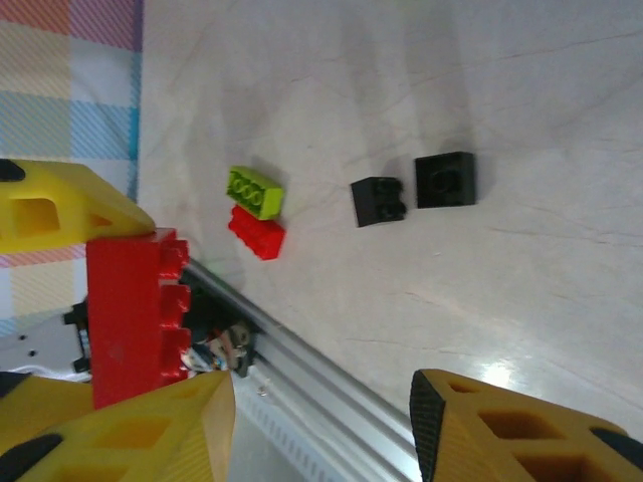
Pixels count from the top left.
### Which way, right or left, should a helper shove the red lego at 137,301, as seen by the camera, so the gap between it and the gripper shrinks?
right

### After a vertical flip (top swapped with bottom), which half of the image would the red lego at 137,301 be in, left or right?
left

